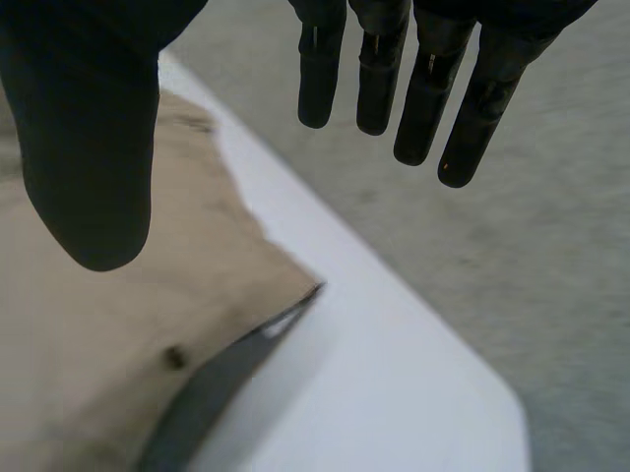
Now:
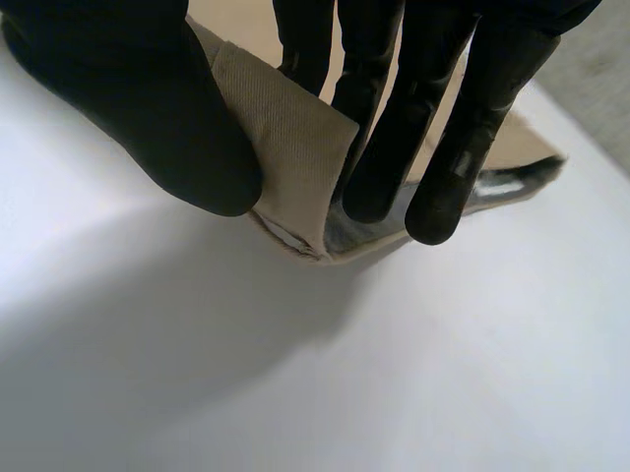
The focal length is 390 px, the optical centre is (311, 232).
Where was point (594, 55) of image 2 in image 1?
[362, 189]
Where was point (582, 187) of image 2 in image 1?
[359, 297]
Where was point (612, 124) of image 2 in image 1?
[384, 240]
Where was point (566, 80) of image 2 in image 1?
[348, 206]
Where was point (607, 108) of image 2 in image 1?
[379, 228]
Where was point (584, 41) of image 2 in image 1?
[354, 179]
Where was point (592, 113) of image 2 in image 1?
[370, 232]
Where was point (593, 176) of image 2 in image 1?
[370, 285]
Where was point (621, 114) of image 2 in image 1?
[388, 233]
